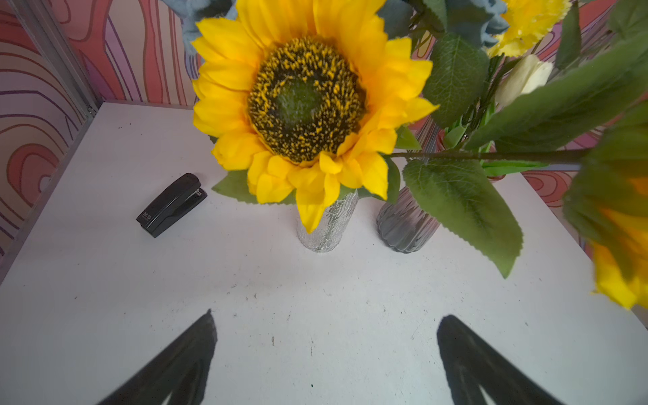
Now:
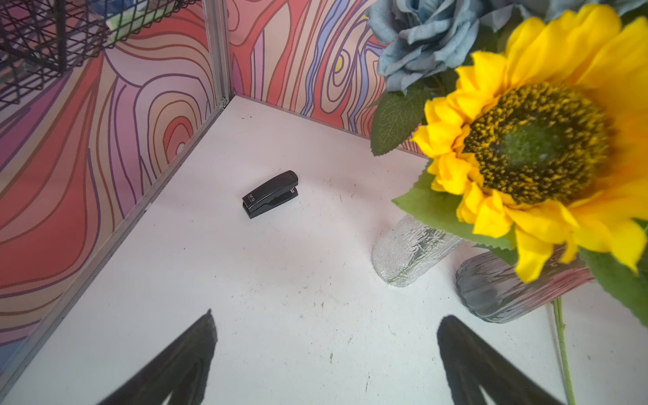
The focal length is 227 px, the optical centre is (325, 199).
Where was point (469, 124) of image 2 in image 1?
[246, 94]
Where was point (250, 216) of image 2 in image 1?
[154, 234]
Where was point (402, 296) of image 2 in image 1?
[332, 258]
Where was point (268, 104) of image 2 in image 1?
[152, 104]
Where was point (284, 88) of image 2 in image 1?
[163, 82]
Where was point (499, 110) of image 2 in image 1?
[263, 75]
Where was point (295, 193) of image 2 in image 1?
[203, 195]
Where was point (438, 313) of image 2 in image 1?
[366, 261]
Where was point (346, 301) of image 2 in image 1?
[278, 283]
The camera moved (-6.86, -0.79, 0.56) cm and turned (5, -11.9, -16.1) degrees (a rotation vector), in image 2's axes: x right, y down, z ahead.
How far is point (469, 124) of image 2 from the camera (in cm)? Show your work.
In image 1: (246, 94)
Lens distortion: small, but non-square pixels can throw off triangulation
Depth ≈ 10.6 cm
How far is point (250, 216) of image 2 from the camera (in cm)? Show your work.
In image 1: (154, 234)
Lens distortion: small
Without the rotation = (154, 234) rotated by (-5, 11.9, 16.1) degrees = (212, 211)
Shift in x = 212 - 250 = -38 px
Pixels from centre = 212 - 325 = -113 px
Depth = (focal length * move right - pixels from centre * move ahead) / shift = (227 * (-6.86) - (-113) * 0.56) / (-38) = (-1557.22 - (-63.28)) / (-38) = -1493.94 / (-38) = 39.3 cm
